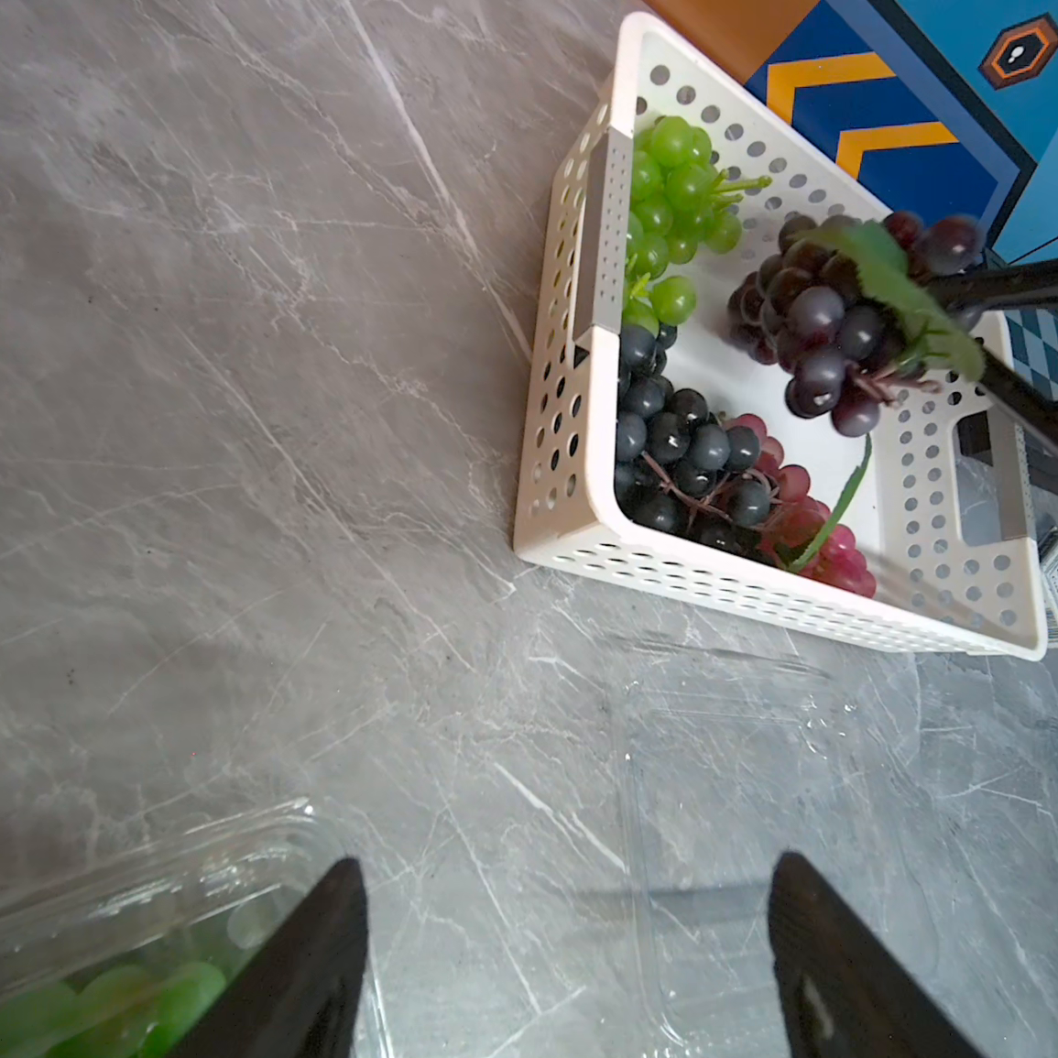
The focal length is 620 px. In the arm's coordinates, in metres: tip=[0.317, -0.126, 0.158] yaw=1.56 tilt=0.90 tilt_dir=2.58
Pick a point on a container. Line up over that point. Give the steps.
Container: at (4, 1001)
Spot straight below the gripper: (346, 798)
Gap right in the picture ≈ -0.082 m
Gap up in the picture ≈ -0.042 m
Picture right, in the arm's axes = (cos(yaw), sin(yaw)) = (cos(1.56), sin(1.56)) = (0.011, 1.000)
Picture up, in the arm's axes = (-sin(yaw), cos(yaw)) = (-1.000, 0.011)
Move = gap right * picture right + gap up * picture up = -0.082 * (0.011, 1.000) + (-0.042) * (-1.000, 0.011) = (0.041, -0.082) m
New position = tip + move = (0.317, -0.126) + (0.041, -0.082) = (0.358, -0.208) m
Length of the move = sqrt(0.041^2 + (-0.082)^2) = 0.092 m
Lined up already (within 0.02 m)? 0.092 >= 0.02, so no
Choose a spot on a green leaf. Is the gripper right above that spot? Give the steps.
Green leaf: at (865, 242)
Spot straight below the gripper: (346, 798)
Gap right in the picture ≈ 0.157 m
Gap up in the picture ≈ 0.197 m
Picture right, in the arm's axes = (cos(yaw), sin(yaw)) = (cos(1.56), sin(1.56)) = (0.011, 1.000)
Picture up, in the arm's axes = (-sin(yaw), cos(yaw)) = (-1.000, 0.011)
Move = gap right * picture right + gap up * picture up = 0.157 * (0.011, 1.000) + 0.197 * (-1.000, 0.011) = (-0.195, 0.159) m
New position = tip + move = (0.317, -0.126) + (-0.195, 0.159) = (0.122, 0.033) m
Length of the move = sqrt((-0.195)^2 + 0.159^2) = 0.252 m
Lined up (within 0.02 m)? 0.252 >= 0.02, so no
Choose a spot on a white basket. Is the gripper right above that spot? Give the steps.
White basket: at (956, 597)
Spot straight below the gripper: (346, 798)
Gap right in the picture ≈ 0.330 m
Gap up in the picture ≈ 0.087 m
Picture right, in the arm's axes = (cos(yaw), sin(yaw)) = (cos(1.56), sin(1.56)) = (0.011, 1.000)
Picture up, in the arm's axes = (-sin(yaw), cos(yaw)) = (-1.000, 0.011)
Move = gap right * picture right + gap up * picture up = 0.330 * (0.011, 1.000) + 0.087 * (-1.000, 0.011) = (-0.083, 0.331) m
New position = tip + move = (0.317, -0.126) + (-0.083, 0.331) = (0.234, 0.205) m
Length of the move = sqrt((-0.083)^2 + 0.331^2) = 0.341 m
Lined up (within 0.02 m)? 0.341 >= 0.02, so no
